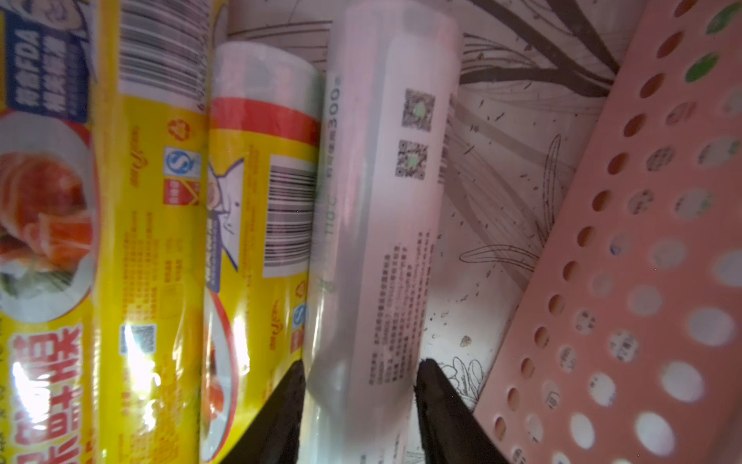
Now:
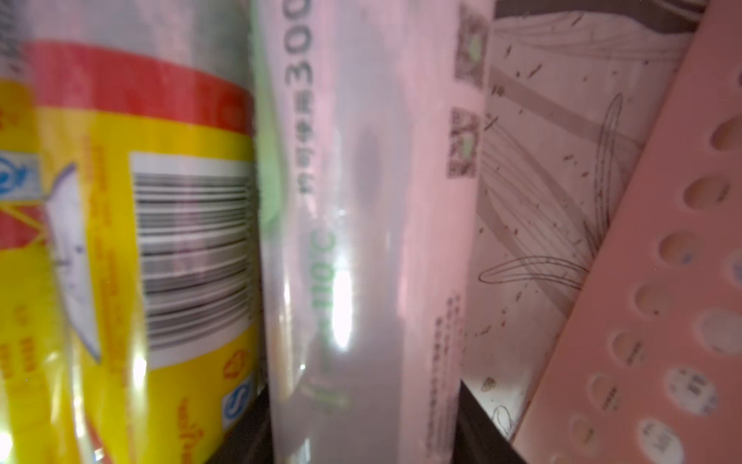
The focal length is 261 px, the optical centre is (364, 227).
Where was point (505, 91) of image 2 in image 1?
[479, 129]
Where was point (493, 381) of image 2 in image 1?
[469, 338]
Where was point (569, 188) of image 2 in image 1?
[524, 197]
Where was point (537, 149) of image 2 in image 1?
[501, 168]
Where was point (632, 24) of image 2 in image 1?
[565, 90]
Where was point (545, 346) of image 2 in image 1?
[508, 314]
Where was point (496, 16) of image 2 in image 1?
[474, 81]
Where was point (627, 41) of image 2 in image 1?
[562, 100]
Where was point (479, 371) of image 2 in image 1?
[458, 330]
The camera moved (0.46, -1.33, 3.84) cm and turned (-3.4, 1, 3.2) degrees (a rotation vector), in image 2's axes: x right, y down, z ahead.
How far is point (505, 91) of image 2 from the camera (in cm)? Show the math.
In image 1: (479, 129)
Lens distortion: small, but non-square pixels can throw off triangulation
Estimated depth ≈ 8.3 cm
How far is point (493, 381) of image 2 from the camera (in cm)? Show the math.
In image 1: (469, 338)
Lens distortion: small, but non-square pixels can throw off triangulation
Estimated depth ≈ 10.2 cm
